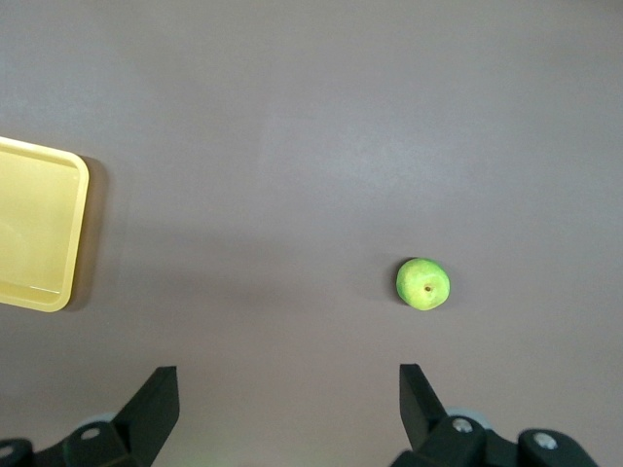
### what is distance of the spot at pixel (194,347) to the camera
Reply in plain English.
25.5 inches, roughly.

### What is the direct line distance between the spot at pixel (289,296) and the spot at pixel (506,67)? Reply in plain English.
That's roughly 20.1 inches.

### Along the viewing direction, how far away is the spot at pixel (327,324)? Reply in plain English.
25.4 inches.

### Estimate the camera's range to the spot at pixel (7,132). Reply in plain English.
I'd say 23.8 inches.

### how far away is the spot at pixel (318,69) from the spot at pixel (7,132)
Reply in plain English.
The distance is about 20.3 inches.

